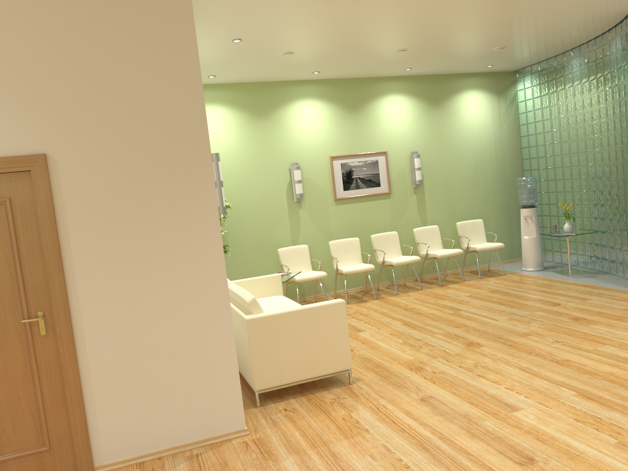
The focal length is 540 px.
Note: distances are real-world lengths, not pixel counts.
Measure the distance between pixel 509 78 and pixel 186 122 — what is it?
24.5ft

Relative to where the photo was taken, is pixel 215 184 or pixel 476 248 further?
pixel 476 248

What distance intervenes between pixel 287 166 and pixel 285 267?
153cm

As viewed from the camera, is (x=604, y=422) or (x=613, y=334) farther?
(x=613, y=334)

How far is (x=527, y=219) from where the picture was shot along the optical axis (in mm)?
8729

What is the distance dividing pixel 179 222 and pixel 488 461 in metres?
2.47

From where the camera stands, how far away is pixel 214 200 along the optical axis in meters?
3.80

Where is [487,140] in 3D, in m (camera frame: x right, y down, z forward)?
(3.00, -1.65, 9.41)

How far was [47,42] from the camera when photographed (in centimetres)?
340

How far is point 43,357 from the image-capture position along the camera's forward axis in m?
3.49

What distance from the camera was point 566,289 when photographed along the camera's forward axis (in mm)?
7274

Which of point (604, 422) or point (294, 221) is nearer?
point (604, 422)

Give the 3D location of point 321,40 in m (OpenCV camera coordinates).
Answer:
(0.09, -2.20, 6.13)

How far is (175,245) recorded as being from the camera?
3721 millimetres

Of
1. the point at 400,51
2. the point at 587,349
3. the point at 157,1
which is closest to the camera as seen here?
the point at 157,1

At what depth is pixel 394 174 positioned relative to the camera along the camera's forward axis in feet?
29.0

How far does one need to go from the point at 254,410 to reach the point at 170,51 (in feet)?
9.12

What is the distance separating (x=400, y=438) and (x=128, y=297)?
6.72 ft

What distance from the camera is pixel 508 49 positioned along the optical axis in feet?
25.4

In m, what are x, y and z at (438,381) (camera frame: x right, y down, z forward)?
(1.04, 1.22, 4.56)

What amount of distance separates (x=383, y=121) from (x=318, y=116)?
1.11 metres

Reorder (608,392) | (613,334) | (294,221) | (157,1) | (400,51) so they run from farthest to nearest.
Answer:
(294,221)
(400,51)
(613,334)
(608,392)
(157,1)

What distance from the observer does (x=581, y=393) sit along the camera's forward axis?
4014 mm
